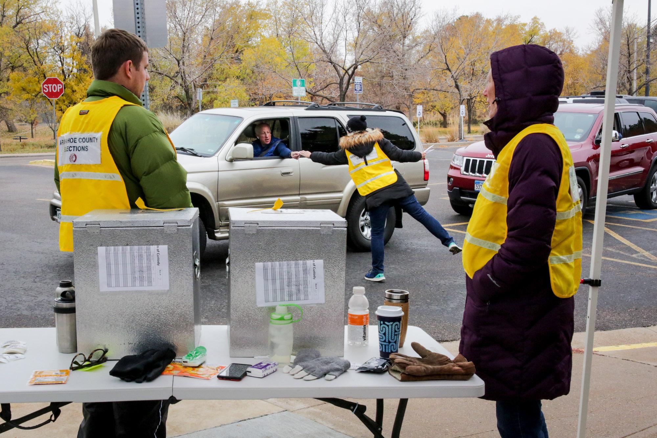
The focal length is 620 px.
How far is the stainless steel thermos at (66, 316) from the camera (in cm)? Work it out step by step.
Edge pixels: (63, 280), (66, 353)
True size across the view: about 29.6 cm
Apparent size = sqrt((66 - 63)^2 + (353 - 280)^2) = 73 px
Depth = focal length * true size / apparent size = 620 * 29.6 / 73 = 251.4 cm
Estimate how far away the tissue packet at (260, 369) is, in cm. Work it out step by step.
Edge pixels: (247, 375), (277, 362)
True size across the view: about 12.5 cm
Apparent size = sqrt((277 - 247)^2 + (375 - 362)^2) = 33 px
Depth = focal length * true size / apparent size = 620 * 12.5 / 33 = 234.8 cm
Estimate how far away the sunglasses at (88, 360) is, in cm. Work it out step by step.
Edge pixels: (69, 366), (107, 357)
True size across the view: about 15.0 cm
Apparent size = sqrt((107 - 69)^2 + (366 - 357)^2) = 39 px
Depth = focal length * true size / apparent size = 620 * 15.0 / 39 = 238.5 cm
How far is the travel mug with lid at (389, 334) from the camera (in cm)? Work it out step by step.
Edge pixels: (390, 305), (383, 358)
True size across the view: about 22.3 cm
Apparent size = sqrt((390 - 383)^2 + (358 - 305)^2) = 53 px
Depth = focal length * true size / apparent size = 620 * 22.3 / 53 = 260.9 cm
